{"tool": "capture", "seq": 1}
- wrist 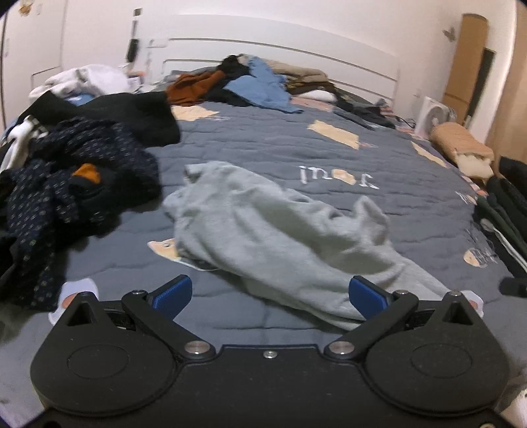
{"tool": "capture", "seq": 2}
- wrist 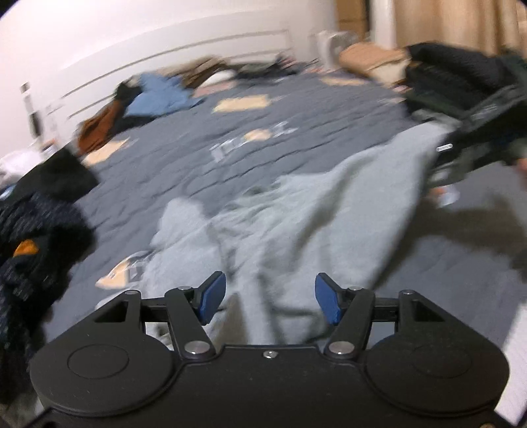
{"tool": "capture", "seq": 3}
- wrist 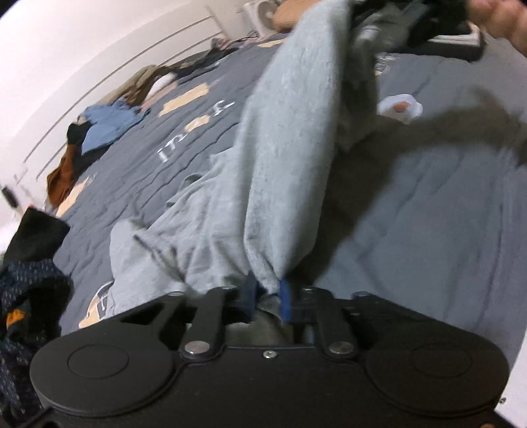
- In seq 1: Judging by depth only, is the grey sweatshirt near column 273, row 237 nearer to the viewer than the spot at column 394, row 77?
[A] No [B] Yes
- B
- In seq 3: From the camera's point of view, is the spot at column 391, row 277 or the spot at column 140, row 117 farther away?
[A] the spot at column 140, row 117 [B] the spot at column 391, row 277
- A
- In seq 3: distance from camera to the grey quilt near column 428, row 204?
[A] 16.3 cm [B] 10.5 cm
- A
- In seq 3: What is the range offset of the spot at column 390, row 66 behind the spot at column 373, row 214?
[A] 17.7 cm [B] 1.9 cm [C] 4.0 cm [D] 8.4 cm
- A
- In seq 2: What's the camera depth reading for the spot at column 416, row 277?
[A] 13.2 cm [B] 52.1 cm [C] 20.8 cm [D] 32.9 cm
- C
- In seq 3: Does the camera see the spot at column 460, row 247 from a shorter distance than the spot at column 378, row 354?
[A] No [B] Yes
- A
